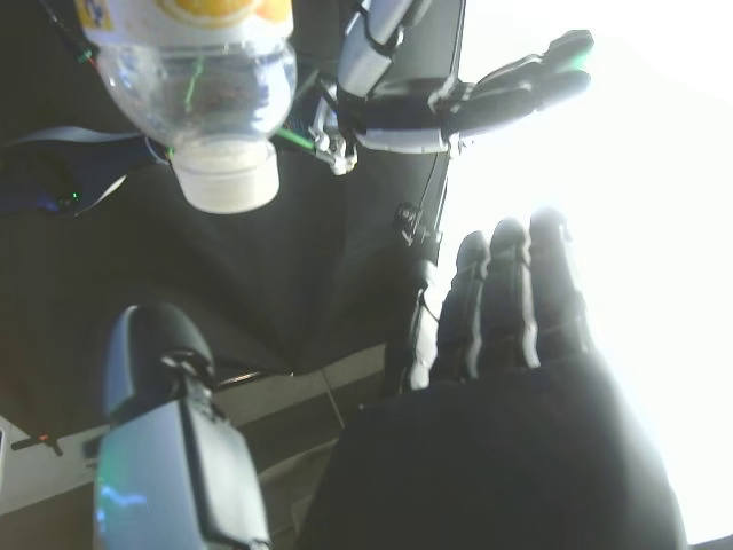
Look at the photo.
**So how far away from us is the spot at pixel (112, 67) in this picture? I need it in centimeters. Leave out the unit.**
9.5

**Which is the far one, the spot at pixel (101, 336) or the spot at pixel (138, 80)?**
spot at pixel (101, 336)

**what is distance of the spot at pixel (273, 75) to the camera
I need it in centimeters. Leave out the unit.**
10.8

**What's the camera's distance to the spot at pixel (175, 139)? I need it in centimeters. Leave out the unit.**
11.3

**Estimate how far the spot at pixel (273, 75) lies from the spot at pixel (175, 139) in the physical scene. I need it in centimeters. Leave out the unit.**
3.8

**The spot at pixel (173, 119) is how far from the spot at pixel (138, 80)? I need it in centimeters. Leave out the unit.**
1.3

**depth of the spot at pixel (173, 119)
I need it in centimeters. Leave out the unit.**
10.5

